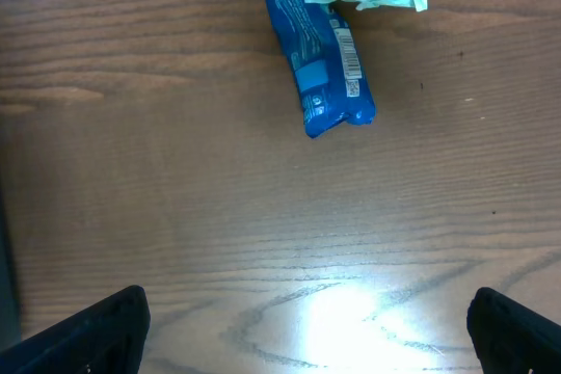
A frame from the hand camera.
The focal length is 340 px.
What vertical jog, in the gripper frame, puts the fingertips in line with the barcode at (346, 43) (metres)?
up by 0.060
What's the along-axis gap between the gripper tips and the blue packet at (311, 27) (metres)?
0.188
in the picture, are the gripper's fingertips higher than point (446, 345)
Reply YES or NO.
YES
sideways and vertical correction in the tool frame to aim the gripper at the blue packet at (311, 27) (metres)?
right by 0.004, up by 0.069
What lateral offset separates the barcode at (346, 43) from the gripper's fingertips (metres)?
right by 0.028
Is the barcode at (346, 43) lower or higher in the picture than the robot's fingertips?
higher
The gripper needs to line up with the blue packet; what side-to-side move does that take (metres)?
right by 0.004
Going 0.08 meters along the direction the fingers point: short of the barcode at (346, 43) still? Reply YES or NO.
YES
